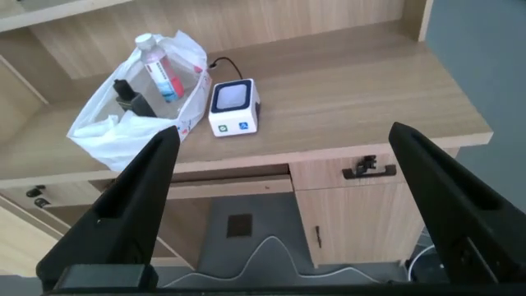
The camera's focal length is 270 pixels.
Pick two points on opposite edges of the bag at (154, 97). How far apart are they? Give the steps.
True size: about 34.1 cm
Endpoints: (101, 161), (198, 45)
Size in pixels = sqrt((198 - 101)^2 + (161 - 45)^2) = 151 px
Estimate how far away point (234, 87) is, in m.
0.581
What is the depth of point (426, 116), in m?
0.504
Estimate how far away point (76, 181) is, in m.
0.630
